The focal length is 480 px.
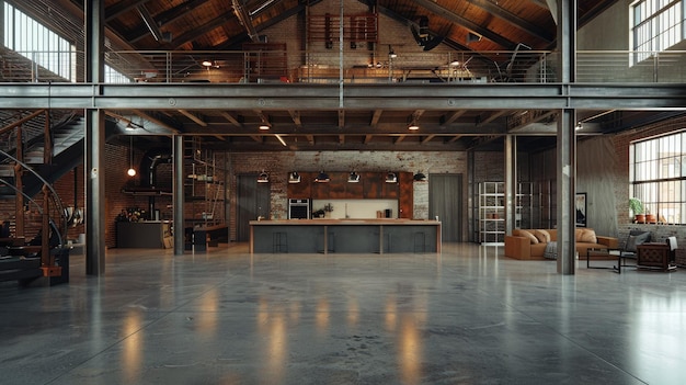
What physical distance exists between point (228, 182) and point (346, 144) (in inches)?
179

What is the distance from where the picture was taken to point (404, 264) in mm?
10742

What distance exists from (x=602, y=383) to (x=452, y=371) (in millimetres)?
1052

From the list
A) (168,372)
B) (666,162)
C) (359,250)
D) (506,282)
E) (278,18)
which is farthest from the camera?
(278,18)

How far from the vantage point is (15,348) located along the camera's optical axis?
4340 mm

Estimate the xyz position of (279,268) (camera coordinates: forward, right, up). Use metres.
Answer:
(10.12, -1.32, -1.58)

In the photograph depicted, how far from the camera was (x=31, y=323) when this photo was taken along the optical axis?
533 centimetres

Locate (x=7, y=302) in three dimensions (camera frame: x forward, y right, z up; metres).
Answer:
(6.56, -4.56, -1.49)

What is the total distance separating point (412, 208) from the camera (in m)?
17.3

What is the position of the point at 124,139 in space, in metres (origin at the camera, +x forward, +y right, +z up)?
(15.53, -7.03, 1.69)

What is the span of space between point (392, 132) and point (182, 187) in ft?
19.3

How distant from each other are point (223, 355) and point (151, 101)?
6.55 m

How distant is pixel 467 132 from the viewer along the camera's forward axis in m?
12.8

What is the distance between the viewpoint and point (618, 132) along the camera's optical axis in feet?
41.0

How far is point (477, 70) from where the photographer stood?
16219 mm

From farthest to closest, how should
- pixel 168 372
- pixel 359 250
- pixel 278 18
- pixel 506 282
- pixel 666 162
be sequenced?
pixel 278 18 → pixel 359 250 → pixel 666 162 → pixel 506 282 → pixel 168 372

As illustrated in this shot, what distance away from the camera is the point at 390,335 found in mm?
4770

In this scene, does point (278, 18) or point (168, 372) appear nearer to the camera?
point (168, 372)

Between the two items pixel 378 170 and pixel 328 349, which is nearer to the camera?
pixel 328 349

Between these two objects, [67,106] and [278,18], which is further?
[278,18]

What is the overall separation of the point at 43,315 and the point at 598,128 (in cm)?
1288

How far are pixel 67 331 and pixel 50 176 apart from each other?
19.8 ft

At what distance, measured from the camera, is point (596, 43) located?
12.3m
